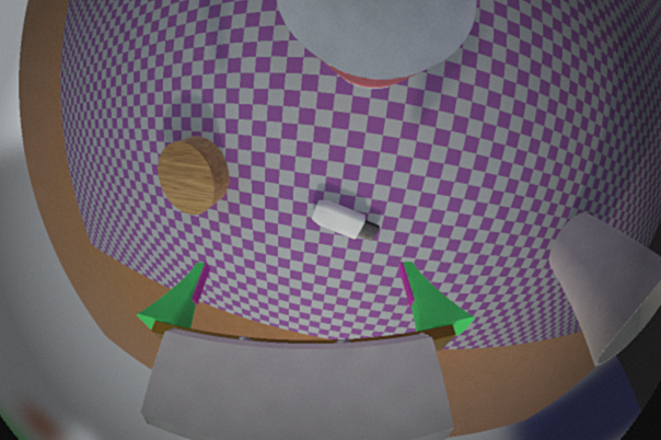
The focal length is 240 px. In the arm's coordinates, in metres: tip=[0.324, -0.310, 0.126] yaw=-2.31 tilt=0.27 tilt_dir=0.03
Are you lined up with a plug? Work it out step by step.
Plug: at (344, 220)
Where the gripper would land: (318, 224)
Error right in the image ≈ 0.017 m
Error up in the image ≈ 0.005 m
Image right, in the arm's axes = (cos(yaw), sin(yaw)) = (cos(-2.31), sin(-2.31)) = (-0.674, -0.739)
Image up, in the arm's axes = (-sin(yaw), cos(yaw)) = (0.739, -0.674)
Move = error right × image right + error up × image up = 0.017 × (-0.674, -0.739) + 0.005 × (0.739, -0.674) = (-0.008, -0.016) m
Goal = tip + move = (0.324, -0.310) + (-0.008, -0.016) = (0.316, -0.326) m
Distance to move = √((-0.008)² + (-0.016)²) = 0.018 m
Lined up (within 0.02 m)? 0.018 < 0.02, so yes
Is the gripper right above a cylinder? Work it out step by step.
Cylinder: at (193, 174)
Where the gripper would land: (318, 224)
Error right in the image ≈ -0.087 m
Error up in the image ≈ 0.037 m
Image right, in the arm's axes = (cos(yaw), sin(yaw)) = (cos(-2.31), sin(-2.31)) = (-0.674, -0.739)
Image up, in the arm's axes = (-sin(yaw), cos(yaw)) = (0.739, -0.674)
Move = error right × image right + error up × image up = -0.087 × (-0.674, -0.739) + 0.037 × (0.739, -0.674) = (0.086, 0.039) m
Goal = tip + move = (0.324, -0.310) + (0.086, 0.039) = (0.410, -0.271) m
Distance to move = √(0.086² + 0.039²) = 0.094 m
Lined up (within 0.02 m)? 0.094 ≥ 0.02, so no
